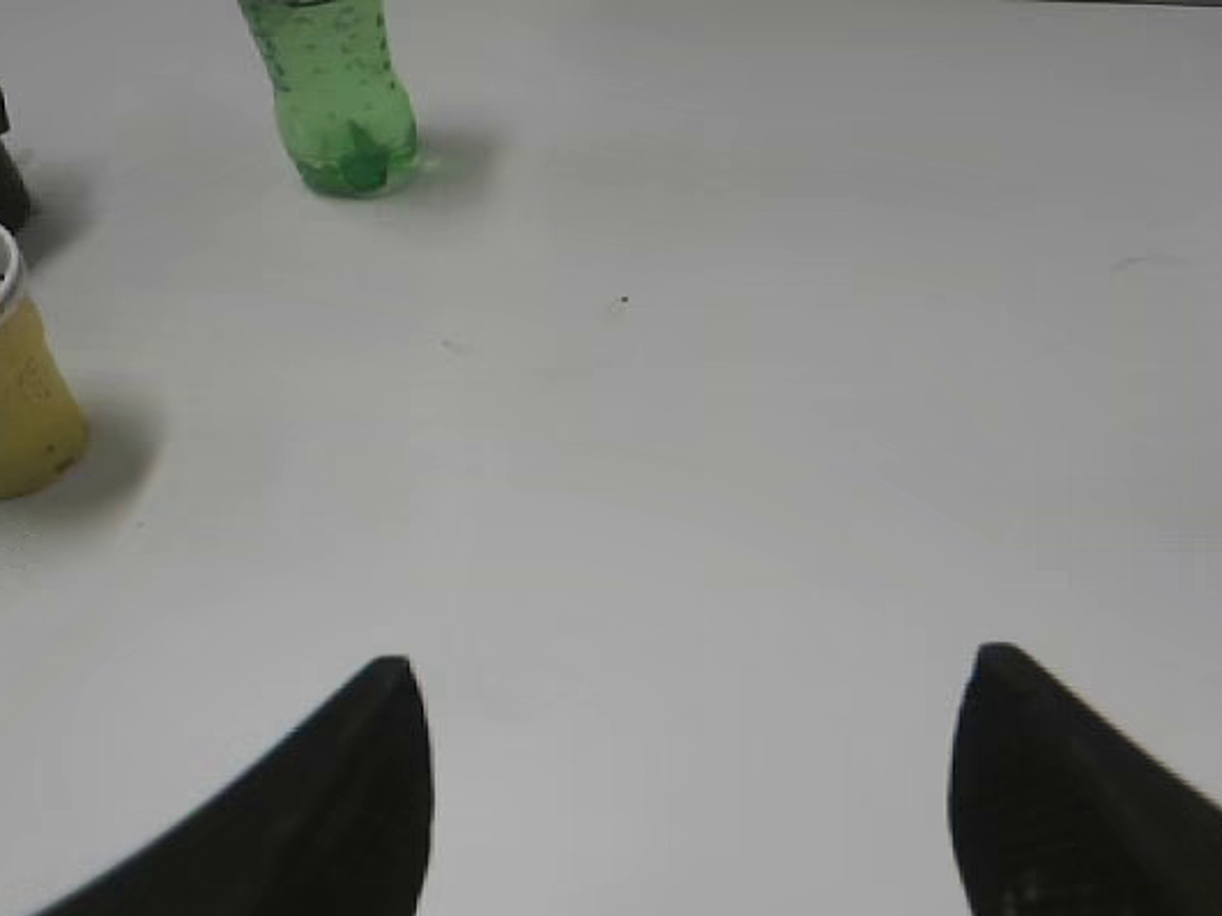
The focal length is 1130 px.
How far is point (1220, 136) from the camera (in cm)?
54.5
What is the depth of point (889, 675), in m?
0.371
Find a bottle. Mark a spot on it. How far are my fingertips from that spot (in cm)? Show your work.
Where the fingertips would meet: at (698, 747), depth ≈ 12.1 cm
Bottle: at (344, 109), depth ≈ 48.7 cm
Ahead = object depth - fingertip depth = 48.7 - 12.1 = 36.6 cm
Right of the fingertips ≈ -15.5 cm
Down from the fingertips ≈ -19.7 cm
Total distance = √(ahead² + right² + down²) = √(36.6² + (-15.5)² + (-19.7)²) = 44.4 cm
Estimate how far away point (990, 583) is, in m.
0.392
